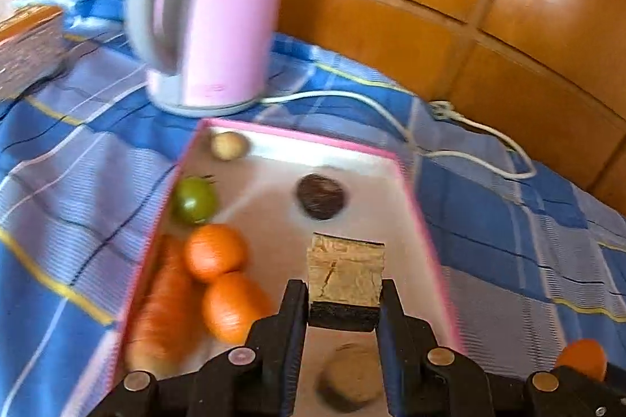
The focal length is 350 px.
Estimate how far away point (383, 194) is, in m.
0.33
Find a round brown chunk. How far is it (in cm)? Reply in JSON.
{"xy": [350, 377], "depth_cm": 15.9}
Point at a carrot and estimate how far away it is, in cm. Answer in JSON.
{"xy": [164, 313], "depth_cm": 15.4}
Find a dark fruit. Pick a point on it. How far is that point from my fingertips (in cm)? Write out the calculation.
Where the fingertips would meet: at (337, 288), depth ≈ 13.1 cm
Dark fruit: at (320, 196), depth ≈ 26.7 cm
Ahead = object depth - fingertip depth = 26.7 - 13.1 = 13.6 cm
Right of the fingertips ≈ -1.3 cm
Down from the fingertips ≈ -3.6 cm
Straight-line distance = √(ahead² + right² + down²) = √(13.6² + (-1.3)² + (-3.6)²) = 14.1 cm
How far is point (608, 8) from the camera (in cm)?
37.0
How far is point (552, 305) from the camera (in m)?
0.30
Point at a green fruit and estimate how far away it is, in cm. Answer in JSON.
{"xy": [195, 199], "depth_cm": 22.0}
